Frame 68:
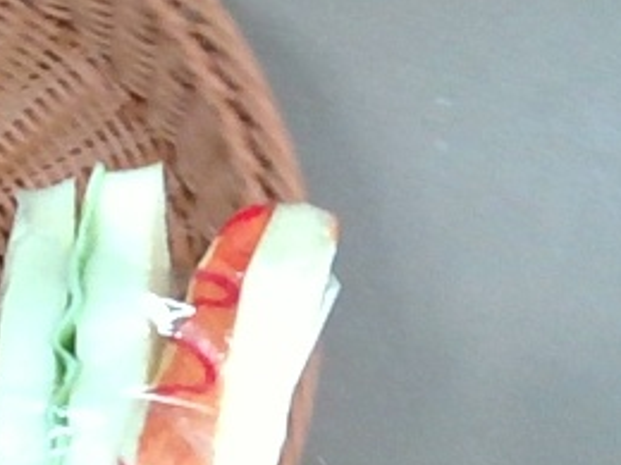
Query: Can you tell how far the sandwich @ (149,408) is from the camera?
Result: 134mm.
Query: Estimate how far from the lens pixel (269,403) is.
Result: 139mm.
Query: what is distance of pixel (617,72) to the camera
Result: 313mm.
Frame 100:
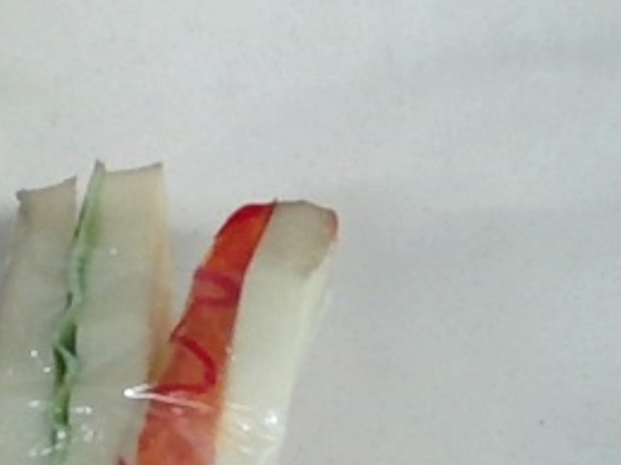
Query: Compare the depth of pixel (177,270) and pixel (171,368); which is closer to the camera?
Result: Pixel (171,368).
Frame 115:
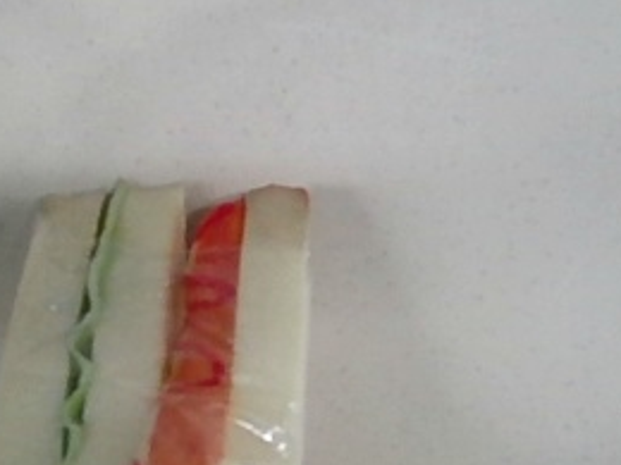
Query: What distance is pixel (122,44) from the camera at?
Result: 174mm.
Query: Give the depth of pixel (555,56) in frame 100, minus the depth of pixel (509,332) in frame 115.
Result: 65mm.
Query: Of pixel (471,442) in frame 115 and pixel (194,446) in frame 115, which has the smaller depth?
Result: Pixel (194,446) in frame 115.
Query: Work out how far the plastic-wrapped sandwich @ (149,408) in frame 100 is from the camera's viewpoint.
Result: 133mm.
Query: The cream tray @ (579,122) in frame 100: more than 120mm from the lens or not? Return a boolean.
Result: True
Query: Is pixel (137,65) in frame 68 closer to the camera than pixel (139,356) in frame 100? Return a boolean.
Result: False
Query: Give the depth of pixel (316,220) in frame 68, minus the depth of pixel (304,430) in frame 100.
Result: -91mm.
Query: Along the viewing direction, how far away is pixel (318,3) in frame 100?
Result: 242mm.
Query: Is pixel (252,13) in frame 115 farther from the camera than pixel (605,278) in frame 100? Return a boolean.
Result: False
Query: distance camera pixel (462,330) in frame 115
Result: 188mm.
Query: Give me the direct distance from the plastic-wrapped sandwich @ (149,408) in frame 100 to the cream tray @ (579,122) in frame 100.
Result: 164mm.
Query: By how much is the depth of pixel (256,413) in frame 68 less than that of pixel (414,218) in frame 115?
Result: 47mm.
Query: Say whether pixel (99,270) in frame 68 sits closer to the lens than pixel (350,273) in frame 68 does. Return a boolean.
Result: True
